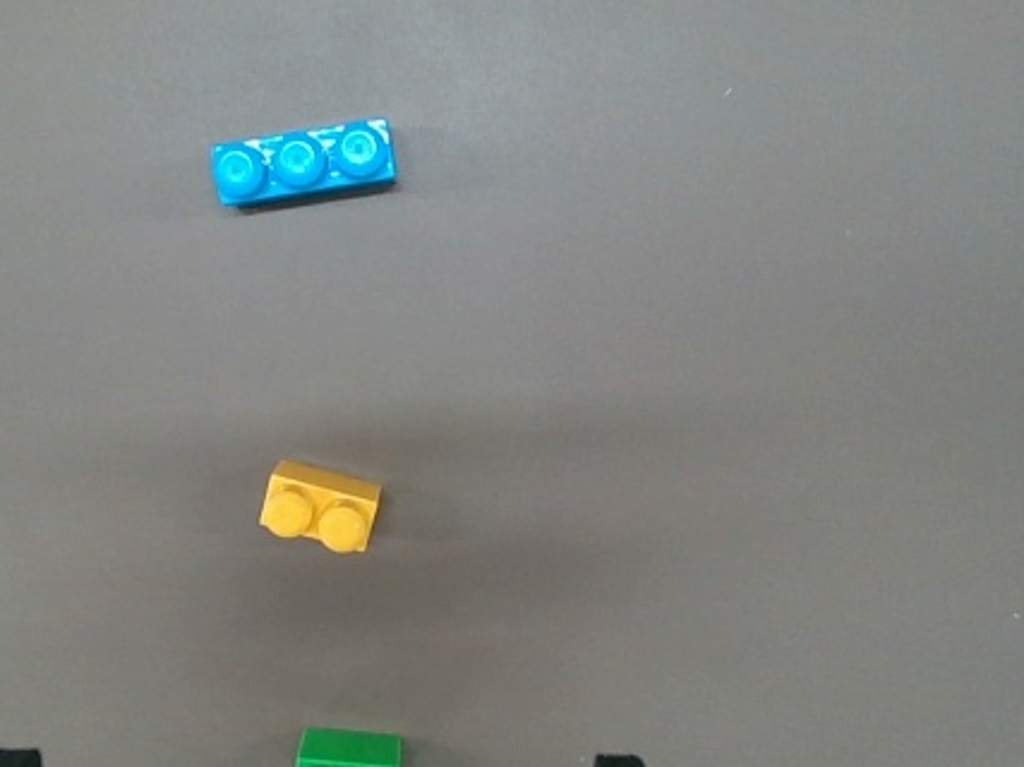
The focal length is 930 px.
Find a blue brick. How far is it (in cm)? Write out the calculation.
Pixel: (334, 159)
Edge pixels: (213, 176), (394, 150)
Size in pixels = √((394 − 213)² + (176 − 150)²) = 183 px
Real size ≈ 9.3 cm
Distance from the camera = focal length × real size ÷ size in pixels = 930 × 9.3 ÷ 183 = 47.3 cm
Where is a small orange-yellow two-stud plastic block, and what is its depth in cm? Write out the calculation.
Pixel: (312, 502)
Edge pixels: (266, 493), (372, 522)
Size in pixels = √((372 − 266)² + (522 − 493)²) = 110 px
Real size ≈ 6.1 cm
Distance from the camera = focal length × real size ÷ size in pixels = 930 × 6.1 ÷ 110 = 51.6 cm
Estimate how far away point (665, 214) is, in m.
0.52
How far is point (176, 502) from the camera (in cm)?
56.4
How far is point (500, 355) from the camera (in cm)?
53.9
